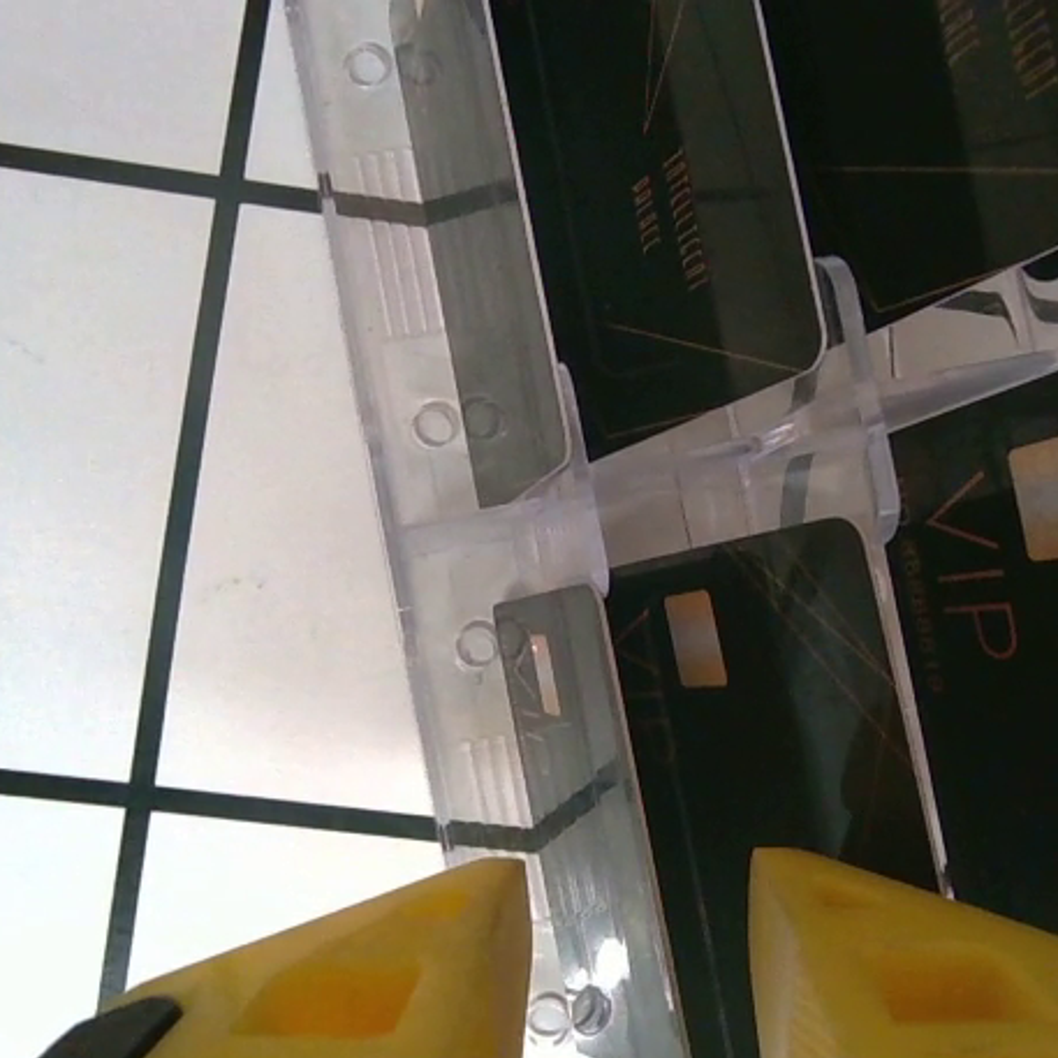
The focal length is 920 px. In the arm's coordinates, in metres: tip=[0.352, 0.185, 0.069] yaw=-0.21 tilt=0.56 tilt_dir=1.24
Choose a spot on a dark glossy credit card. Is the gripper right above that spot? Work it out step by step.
Dark glossy credit card: pixel (966, 133)
Going straight down, the gripper lands at: (622, 851)
Offset right in the picture ≈ 0.029 m
Offset up in the picture ≈ 0.070 m
Picture right, in the arm's axes = (cos(yaw), sin(yaw)) = (cos(-0.21), sin(-0.21)) = (0.978, -0.208)
Picture up, in the arm's axes = (-sin(yaw), cos(yaw)) = (0.208, 0.978)
Move = offset right × picture right + offset up × picture up = 0.029 × (0.978, -0.208) + 0.070 × (0.208, 0.978) = (0.043, 0.062) m
Goal = tip + move = (0.352, 0.185) + (0.043, 0.062) = (0.395, 0.247) m
Distance to move = √(0.043² + 0.062²) = 0.075 m
Lined up (within 0.02 m)? 0.075 ≥ 0.02, so no
